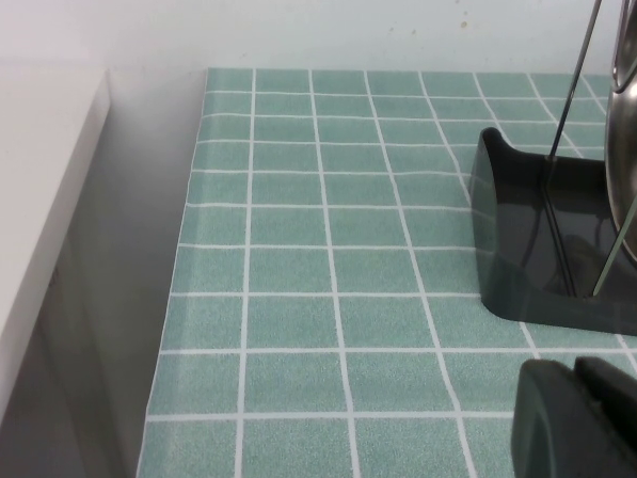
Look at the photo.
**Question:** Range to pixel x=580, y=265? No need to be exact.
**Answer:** About 41 cm.

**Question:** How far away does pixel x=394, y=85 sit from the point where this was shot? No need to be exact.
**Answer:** Approximately 58 cm.

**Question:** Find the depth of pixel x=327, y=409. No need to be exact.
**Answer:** Close to 30 cm.

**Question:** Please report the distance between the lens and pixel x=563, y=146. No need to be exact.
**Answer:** 51 cm, roughly.

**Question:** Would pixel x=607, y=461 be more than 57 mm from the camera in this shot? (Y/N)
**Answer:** Y

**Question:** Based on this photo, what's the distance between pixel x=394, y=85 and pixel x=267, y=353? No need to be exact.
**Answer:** I get 33 cm.

